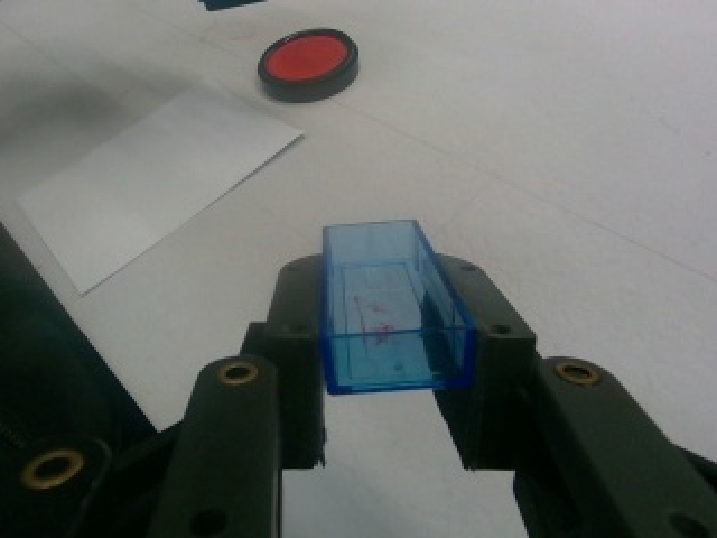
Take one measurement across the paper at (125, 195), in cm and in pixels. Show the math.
True size ≈ 14.8 cm
Edges: (50, 246), (253, 110)
Size in pixels = √((253 - 50)² + (246 - 110)²) = 244 px
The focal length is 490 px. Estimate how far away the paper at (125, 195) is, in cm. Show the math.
Distance = focal length · true size / size in pixels = 490 · 14.8 / 244 = 29.7 cm
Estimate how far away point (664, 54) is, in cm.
29.1
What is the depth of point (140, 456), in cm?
6.5
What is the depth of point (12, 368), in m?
0.253
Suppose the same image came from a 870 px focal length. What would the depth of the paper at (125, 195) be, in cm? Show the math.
Distance = focal length · true size / size in pixels = 870 · 14.8 / 244 = 52.8 cm
